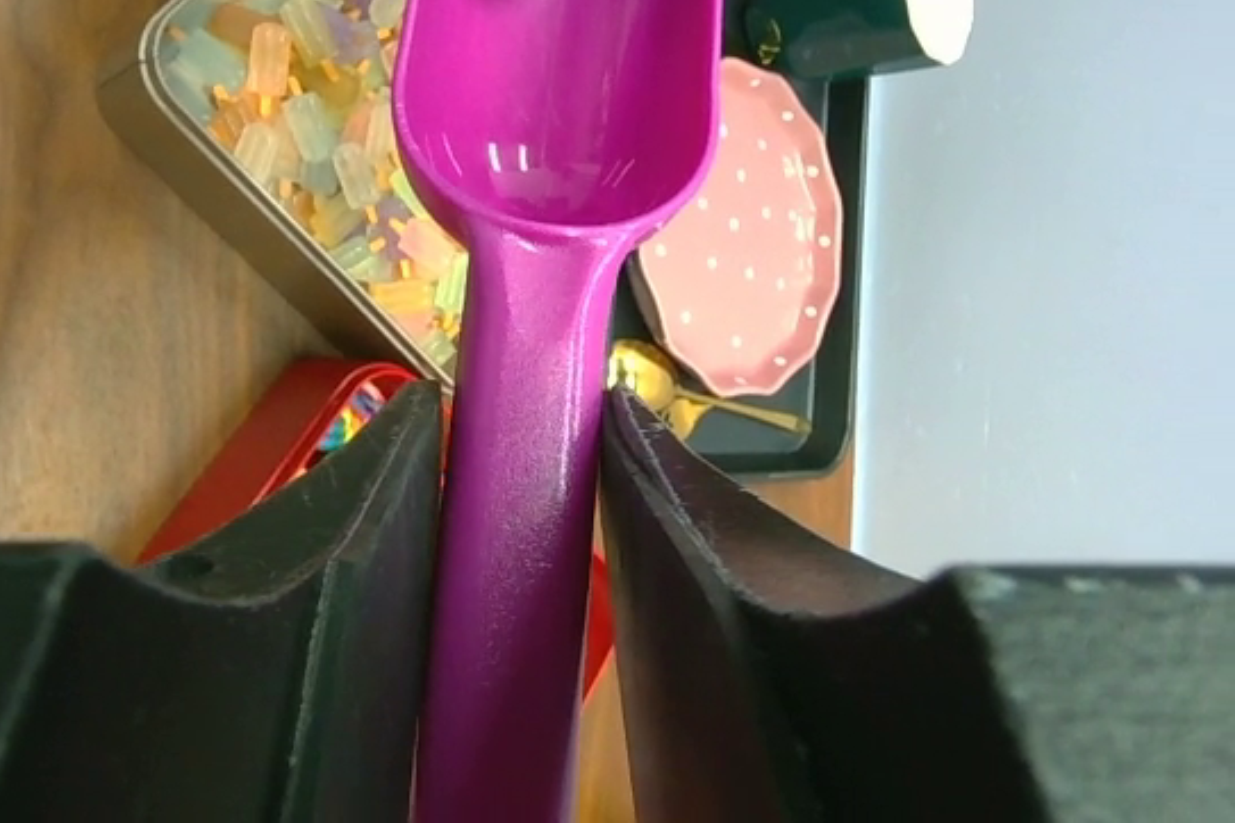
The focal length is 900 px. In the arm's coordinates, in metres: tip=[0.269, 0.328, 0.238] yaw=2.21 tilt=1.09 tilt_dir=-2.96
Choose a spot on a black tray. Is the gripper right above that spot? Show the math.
Black tray: at (742, 446)
Spot straight below the gripper: (113, 358)
Gap right in the image ≈ 0.369 m
Gap up in the image ≈ -0.063 m
Image right, in the arm's axes = (cos(yaw), sin(yaw)) = (cos(2.21), sin(2.21)) = (-0.597, 0.803)
Image up, in the arm's axes = (-sin(yaw), cos(yaw)) = (-0.803, -0.597)
Move = gap right × image right + gap up × image up = 0.369 × (-0.597, 0.803) + (-0.063) × (-0.803, -0.597) = (-0.170, 0.334) m
Goal = tip + move = (0.269, 0.328) + (-0.170, 0.334) = (0.099, 0.662) m
Distance to move = √((-0.170)² + 0.334²) = 0.375 m
Lined up (within 0.02 m)? 0.375 ≥ 0.02, so no
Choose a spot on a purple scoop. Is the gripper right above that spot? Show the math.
Purple scoop: at (556, 85)
Spot straight below the gripper: (113, 358)
Gap right in the image ≈ 0.022 m
Gap up in the image ≈ 0.060 m
Image right, in the arm's axes = (cos(yaw), sin(yaw)) = (cos(2.21), sin(2.21)) = (-0.597, 0.803)
Image up, in the arm's axes = (-sin(yaw), cos(yaw)) = (-0.803, -0.597)
Move = gap right × image right + gap up × image up = 0.022 × (-0.597, 0.803) + 0.060 × (-0.803, -0.597) = (-0.061, -0.018) m
Goal = tip + move = (0.269, 0.328) + (-0.061, -0.018) = (0.208, 0.310) m
Distance to move = √((-0.061)² + (-0.018)²) = 0.064 m
Lined up (within 0.02 m)? 0.064 ≥ 0.02, so no
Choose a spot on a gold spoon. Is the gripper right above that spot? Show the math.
Gold spoon: at (640, 367)
Spot straight below the gripper: (113, 358)
Gap right in the image ≈ 0.268 m
Gap up in the image ≈ -0.010 m
Image right, in the arm's axes = (cos(yaw), sin(yaw)) = (cos(2.21), sin(2.21)) = (-0.597, 0.803)
Image up, in the arm's axes = (-sin(yaw), cos(yaw)) = (-0.803, -0.597)
Move = gap right × image right + gap up × image up = 0.268 × (-0.597, 0.803) + (-0.010) × (-0.803, -0.597) = (-0.152, 0.221) m
Goal = tip + move = (0.269, 0.328) + (-0.152, 0.221) = (0.117, 0.549) m
Distance to move = √((-0.152)² + 0.221²) = 0.268 m
Lined up (within 0.02 m)? 0.268 ≥ 0.02, so no
